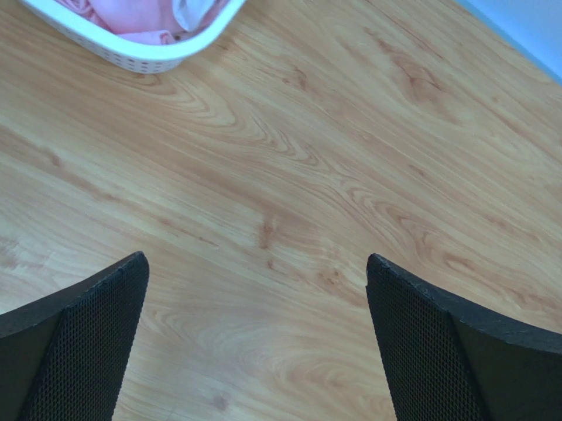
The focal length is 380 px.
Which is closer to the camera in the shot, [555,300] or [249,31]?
[249,31]

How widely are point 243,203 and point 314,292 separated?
12.2 centimetres

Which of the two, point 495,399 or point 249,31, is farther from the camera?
point 249,31

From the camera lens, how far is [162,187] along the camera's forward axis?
0.359 meters

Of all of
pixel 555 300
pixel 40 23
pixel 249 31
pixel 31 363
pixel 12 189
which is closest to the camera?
pixel 31 363

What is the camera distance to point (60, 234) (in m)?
0.320

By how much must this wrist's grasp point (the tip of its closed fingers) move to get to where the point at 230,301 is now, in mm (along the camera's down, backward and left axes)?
(70, -224, 40)

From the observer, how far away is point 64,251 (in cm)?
31.9

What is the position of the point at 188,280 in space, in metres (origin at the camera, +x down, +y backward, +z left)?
(0.068, -0.358, 0.090)

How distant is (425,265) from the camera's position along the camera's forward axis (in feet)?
1.545

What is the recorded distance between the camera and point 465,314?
8.9 centimetres

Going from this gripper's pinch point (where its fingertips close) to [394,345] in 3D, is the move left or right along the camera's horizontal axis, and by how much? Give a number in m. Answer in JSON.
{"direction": "right", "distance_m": 0.045}

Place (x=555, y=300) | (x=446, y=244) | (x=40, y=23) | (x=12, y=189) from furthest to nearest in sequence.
1. (x=555, y=300)
2. (x=446, y=244)
3. (x=40, y=23)
4. (x=12, y=189)

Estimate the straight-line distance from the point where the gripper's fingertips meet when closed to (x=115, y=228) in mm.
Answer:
237

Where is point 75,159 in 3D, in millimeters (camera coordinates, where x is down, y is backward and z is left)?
(-46, -332, 186)

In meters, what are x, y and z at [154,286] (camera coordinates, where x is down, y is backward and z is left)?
(0.071, -0.345, 0.118)

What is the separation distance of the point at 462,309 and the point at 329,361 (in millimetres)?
343

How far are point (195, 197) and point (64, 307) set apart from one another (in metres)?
0.289

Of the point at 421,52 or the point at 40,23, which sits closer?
the point at 40,23

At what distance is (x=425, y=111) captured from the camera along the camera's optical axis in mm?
499

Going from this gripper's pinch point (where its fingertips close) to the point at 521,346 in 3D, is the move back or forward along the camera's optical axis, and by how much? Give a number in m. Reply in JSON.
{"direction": "back", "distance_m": 0.082}

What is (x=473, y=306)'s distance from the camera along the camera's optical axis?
3.84 inches

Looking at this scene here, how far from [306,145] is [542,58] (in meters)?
0.437

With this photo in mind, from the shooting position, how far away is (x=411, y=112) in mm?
489

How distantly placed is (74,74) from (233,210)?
0.196m

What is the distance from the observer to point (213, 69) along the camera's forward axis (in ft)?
1.290

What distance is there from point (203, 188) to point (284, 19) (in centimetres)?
22.0
